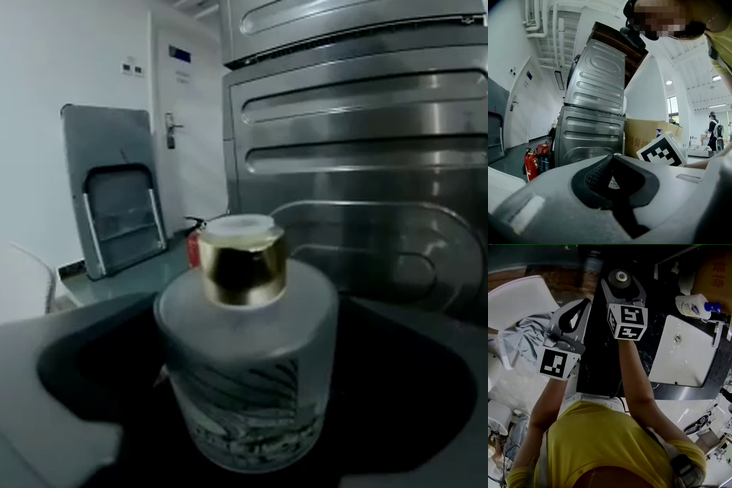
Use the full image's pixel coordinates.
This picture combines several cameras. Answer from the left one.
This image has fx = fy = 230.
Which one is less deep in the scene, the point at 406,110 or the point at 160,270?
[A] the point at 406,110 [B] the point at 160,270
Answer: [A] the point at 406,110
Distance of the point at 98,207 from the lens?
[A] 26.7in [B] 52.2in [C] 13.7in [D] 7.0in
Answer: [B] 52.2in
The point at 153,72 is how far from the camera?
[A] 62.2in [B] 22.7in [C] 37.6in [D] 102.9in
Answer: [A] 62.2in
